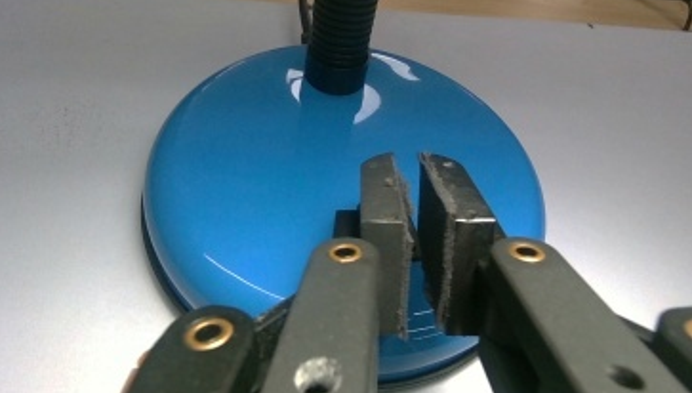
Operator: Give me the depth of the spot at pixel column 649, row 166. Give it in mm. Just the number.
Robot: 200
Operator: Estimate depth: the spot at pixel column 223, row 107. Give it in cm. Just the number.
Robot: 14.6
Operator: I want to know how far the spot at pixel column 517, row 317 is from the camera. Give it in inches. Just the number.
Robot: 2.4
